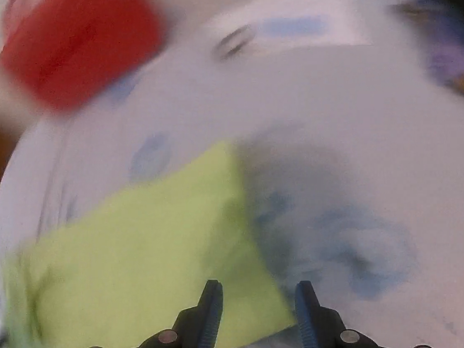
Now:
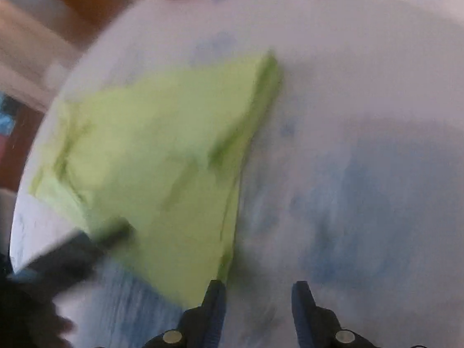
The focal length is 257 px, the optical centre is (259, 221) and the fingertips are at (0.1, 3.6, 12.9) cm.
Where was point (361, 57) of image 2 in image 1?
[297, 109]
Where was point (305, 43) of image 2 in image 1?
[243, 116]
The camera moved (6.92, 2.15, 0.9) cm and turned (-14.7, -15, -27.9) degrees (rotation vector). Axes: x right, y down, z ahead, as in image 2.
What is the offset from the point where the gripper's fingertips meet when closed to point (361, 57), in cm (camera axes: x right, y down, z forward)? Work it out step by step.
Same point in image 1: (297, 109)
Lens distortion: too large to triangulate
Depth ≈ 17.8 cm
Right of the camera ≈ 8.9 cm
Down from the camera ≈ -14.4 cm
From the fingertips = (right, down, depth) - fingertips = (8.9, -14.4, 17.8) - (0.1, 3.6, 12.9) = (8.8, -18.0, 4.9) cm
Between the fingers? no
